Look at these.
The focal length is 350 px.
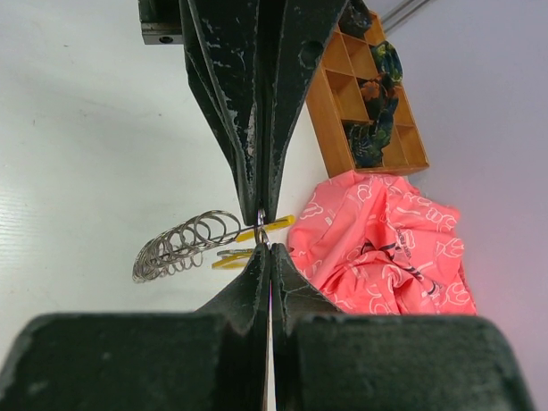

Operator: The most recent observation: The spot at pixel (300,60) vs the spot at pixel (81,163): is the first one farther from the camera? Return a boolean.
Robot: false
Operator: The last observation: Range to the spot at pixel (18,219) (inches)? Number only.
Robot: 11.1
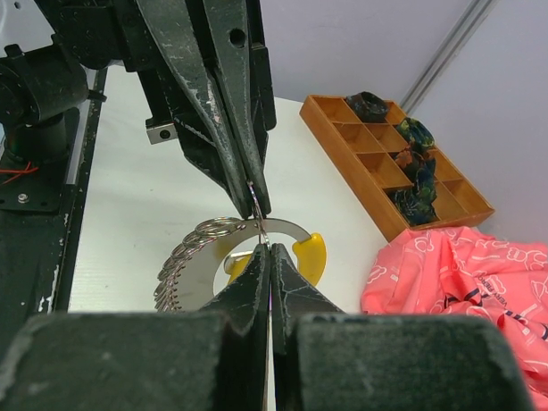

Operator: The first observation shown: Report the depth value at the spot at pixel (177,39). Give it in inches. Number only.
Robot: 6.1
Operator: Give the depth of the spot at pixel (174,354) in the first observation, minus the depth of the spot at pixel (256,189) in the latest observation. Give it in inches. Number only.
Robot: -4.7
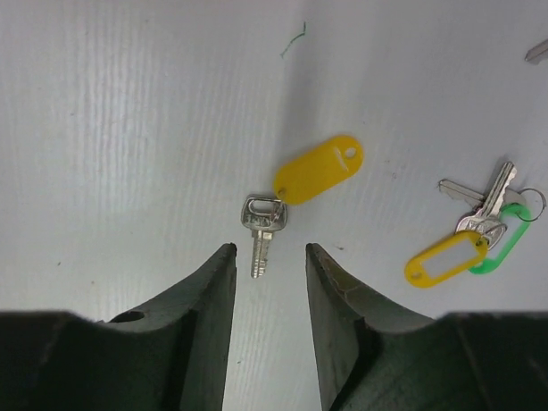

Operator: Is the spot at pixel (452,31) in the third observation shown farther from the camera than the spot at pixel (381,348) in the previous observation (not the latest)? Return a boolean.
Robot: true
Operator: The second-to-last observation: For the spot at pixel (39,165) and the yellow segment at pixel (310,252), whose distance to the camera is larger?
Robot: spot at pixel (39,165)
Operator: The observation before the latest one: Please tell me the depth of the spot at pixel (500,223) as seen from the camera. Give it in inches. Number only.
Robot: 26.5
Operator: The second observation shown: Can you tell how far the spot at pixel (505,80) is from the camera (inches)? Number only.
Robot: 26.8
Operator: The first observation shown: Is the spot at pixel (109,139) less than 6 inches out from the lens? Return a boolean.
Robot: false
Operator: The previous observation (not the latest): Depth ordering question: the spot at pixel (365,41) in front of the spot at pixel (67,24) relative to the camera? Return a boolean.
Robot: false
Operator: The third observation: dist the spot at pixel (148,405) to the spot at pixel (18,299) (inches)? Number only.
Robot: 7.8
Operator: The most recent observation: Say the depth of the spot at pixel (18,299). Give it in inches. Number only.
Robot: 7.9
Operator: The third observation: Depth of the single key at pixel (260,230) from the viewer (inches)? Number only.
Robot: 7.5
